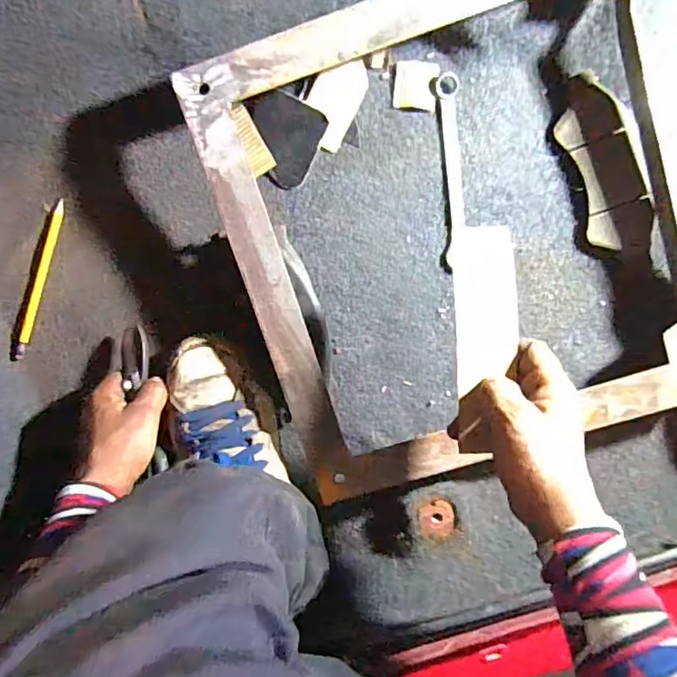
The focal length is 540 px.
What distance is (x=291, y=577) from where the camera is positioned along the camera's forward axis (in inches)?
14.91

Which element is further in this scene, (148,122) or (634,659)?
(148,122)

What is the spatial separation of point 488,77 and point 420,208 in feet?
0.434

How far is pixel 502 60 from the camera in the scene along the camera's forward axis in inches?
19.70

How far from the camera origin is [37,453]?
53.8 centimetres

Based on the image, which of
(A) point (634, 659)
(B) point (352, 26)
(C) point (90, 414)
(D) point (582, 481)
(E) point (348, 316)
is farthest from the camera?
(E) point (348, 316)

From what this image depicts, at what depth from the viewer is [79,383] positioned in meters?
0.560

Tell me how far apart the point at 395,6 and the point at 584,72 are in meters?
0.195

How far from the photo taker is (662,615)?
11.76 inches

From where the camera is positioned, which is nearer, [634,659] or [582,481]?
[634,659]

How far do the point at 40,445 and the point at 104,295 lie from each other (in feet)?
0.539

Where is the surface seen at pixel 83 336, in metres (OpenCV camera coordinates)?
(-0.266, -0.002, 0.561)

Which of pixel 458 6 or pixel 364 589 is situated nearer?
pixel 458 6

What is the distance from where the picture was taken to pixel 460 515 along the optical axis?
1.733 ft

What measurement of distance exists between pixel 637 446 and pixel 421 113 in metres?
0.389

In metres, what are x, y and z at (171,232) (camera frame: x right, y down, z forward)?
(-0.166, -0.105, 0.537)

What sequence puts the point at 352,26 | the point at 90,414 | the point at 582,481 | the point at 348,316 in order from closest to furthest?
the point at 582,481
the point at 352,26
the point at 90,414
the point at 348,316

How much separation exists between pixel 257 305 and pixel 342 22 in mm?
234

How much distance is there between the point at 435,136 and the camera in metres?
0.510

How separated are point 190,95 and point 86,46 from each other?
108mm

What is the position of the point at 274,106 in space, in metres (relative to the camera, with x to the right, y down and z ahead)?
(-0.059, -0.215, 0.503)

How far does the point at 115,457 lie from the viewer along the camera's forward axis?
17.78 inches

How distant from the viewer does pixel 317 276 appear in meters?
0.530
